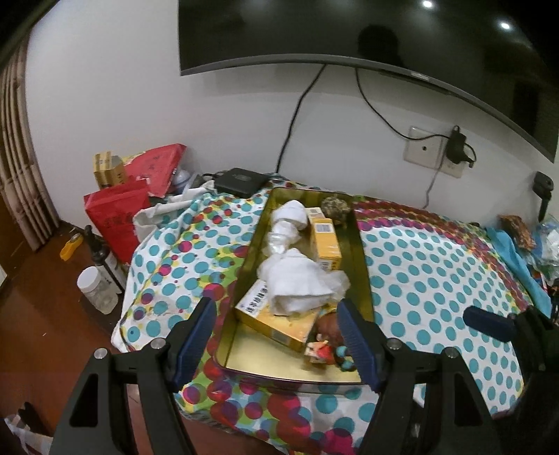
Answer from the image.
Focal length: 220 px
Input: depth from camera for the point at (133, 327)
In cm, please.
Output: 23.6 cm
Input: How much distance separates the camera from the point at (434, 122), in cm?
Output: 32.8 cm
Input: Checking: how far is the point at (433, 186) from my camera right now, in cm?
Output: 42.2 cm
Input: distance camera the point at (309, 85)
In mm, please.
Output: 378 mm
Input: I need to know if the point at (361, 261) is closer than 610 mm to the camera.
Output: yes
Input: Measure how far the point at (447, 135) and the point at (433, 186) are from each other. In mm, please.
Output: 139 mm
